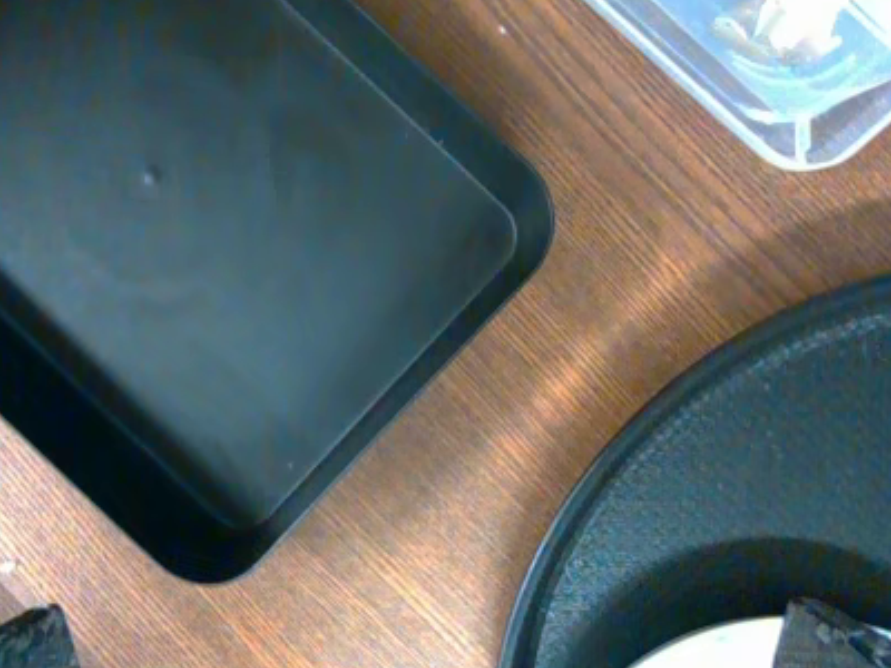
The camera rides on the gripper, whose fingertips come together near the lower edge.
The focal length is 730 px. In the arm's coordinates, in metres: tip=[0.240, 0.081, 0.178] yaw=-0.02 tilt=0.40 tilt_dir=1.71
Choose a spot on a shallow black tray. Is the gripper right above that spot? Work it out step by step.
Shallow black tray: pixel (230, 221)
Where the gripper would land: (460, 441)
Offset right in the image ≈ -0.091 m
Offset up in the image ≈ 0.085 m
Image right, in the arm's axes = (cos(yaw), sin(yaw)) = (cos(-0.02), sin(-0.02)) = (1.000, -0.020)
Image up, in the arm's axes = (-sin(yaw), cos(yaw)) = (0.020, 1.000)
Move = offset right × image right + offset up × image up = -0.091 × (1.000, -0.020) + 0.085 × (0.020, 1.000) = (-0.089, 0.087) m
Goal = tip + move = (0.240, 0.081) + (-0.089, 0.087) = (0.151, 0.168) m
Distance to move = √((-0.089)² + 0.087²) = 0.124 m
Lined up (within 0.02 m)? 0.124 ≥ 0.02, so no
